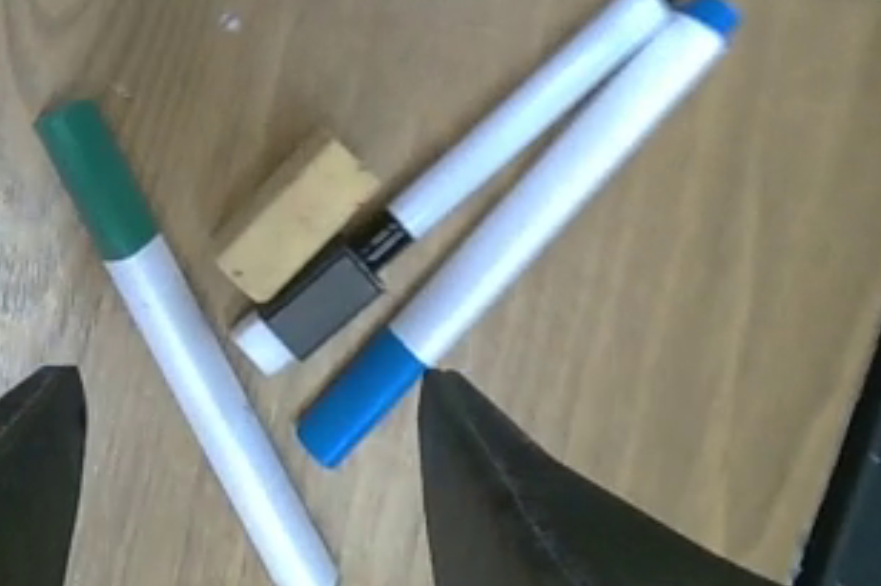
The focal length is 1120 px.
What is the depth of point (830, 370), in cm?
25.1
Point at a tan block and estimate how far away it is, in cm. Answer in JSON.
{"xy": [318, 187], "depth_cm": 20.5}
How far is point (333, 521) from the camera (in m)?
0.246
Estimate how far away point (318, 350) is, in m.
0.235
